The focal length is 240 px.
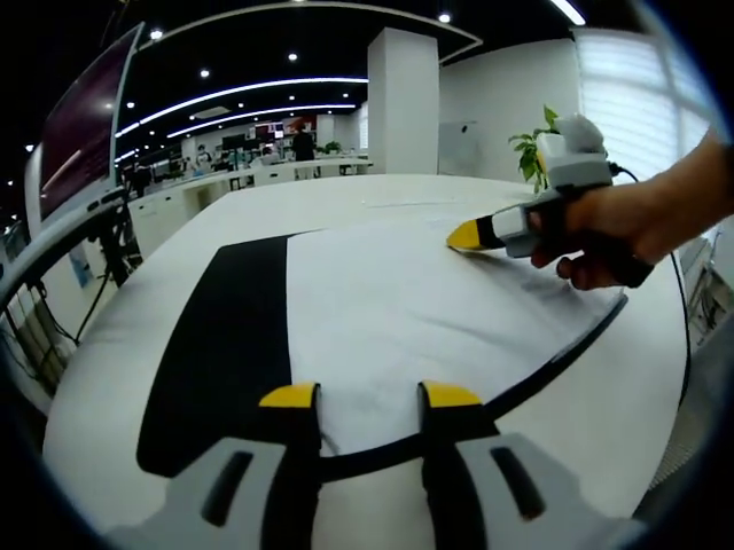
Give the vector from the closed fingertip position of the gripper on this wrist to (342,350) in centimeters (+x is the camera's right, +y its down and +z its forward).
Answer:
(-2.1, -1.1, 2.9)

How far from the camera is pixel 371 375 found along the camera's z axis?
0.417 ft

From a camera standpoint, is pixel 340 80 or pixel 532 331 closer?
pixel 532 331

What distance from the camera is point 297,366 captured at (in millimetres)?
134

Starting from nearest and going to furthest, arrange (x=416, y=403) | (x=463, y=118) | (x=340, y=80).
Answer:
1. (x=416, y=403)
2. (x=463, y=118)
3. (x=340, y=80)

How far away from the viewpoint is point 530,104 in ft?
5.81

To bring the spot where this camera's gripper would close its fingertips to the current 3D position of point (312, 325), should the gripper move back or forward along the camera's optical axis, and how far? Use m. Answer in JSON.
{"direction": "forward", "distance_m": 0.051}

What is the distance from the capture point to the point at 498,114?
88.53 inches

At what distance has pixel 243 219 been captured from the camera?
1.451 feet

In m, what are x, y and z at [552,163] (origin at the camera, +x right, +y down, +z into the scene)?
(0.148, -0.090, 0.138)

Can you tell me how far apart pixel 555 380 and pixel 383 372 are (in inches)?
4.56

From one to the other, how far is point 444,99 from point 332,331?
14.183 ft

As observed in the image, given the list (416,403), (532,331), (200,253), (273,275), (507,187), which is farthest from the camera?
(507,187)

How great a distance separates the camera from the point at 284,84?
12.192 feet

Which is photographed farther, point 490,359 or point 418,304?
point 418,304

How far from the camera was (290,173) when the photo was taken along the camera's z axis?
204.1 cm

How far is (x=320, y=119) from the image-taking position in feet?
19.29

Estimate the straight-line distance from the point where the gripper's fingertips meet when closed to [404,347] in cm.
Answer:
3.6

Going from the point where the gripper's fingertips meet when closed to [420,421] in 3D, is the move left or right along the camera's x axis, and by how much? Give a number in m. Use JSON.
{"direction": "right", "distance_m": 0.021}

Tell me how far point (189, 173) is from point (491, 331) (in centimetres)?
604.8

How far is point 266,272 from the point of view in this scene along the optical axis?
242 mm

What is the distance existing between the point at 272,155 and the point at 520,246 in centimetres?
420.9

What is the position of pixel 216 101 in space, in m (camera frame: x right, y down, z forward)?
(-3.561, -4.007, 3.628)

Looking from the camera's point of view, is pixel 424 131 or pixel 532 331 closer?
pixel 532 331

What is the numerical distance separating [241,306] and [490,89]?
3.65m

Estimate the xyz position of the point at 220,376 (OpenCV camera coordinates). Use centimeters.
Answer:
(-9.5, 6.5, 12.2)

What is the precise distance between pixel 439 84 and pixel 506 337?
4.57 meters
